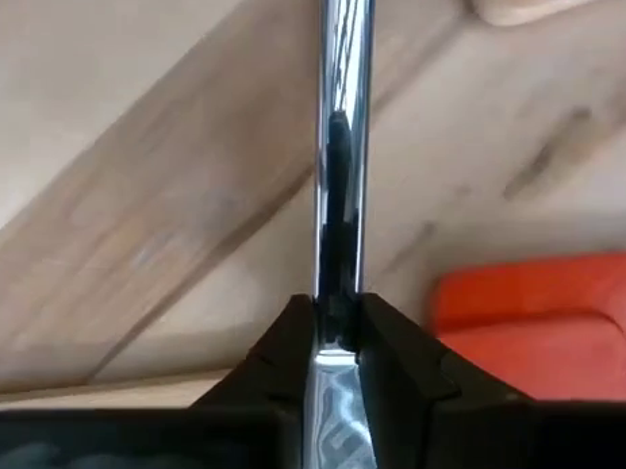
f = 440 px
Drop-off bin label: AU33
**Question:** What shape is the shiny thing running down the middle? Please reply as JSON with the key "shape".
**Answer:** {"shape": "long and thin"}

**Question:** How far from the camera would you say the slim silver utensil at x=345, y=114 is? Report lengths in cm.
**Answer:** 9.0

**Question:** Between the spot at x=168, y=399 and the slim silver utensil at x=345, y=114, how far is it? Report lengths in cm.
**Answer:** 8.2

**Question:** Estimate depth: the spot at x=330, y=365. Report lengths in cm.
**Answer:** 9.9

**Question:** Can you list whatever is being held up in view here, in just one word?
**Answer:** Utensil

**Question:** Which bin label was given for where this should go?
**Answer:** AU33

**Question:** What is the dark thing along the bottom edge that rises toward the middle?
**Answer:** A gripper's fingers

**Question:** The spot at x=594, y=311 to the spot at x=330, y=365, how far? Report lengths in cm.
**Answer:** 7.3

